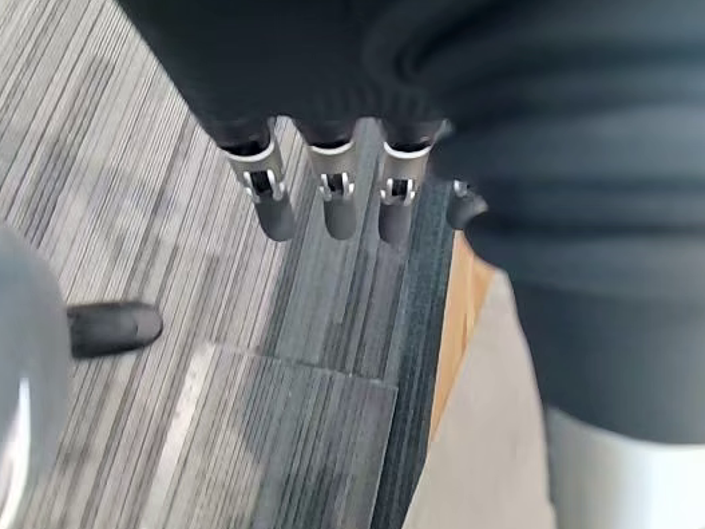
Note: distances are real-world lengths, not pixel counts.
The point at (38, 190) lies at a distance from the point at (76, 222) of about 2.1 inches.
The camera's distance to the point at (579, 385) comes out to 2.5 inches.
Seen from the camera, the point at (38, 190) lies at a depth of 18.9 inches.
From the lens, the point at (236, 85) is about 3.1 inches away.
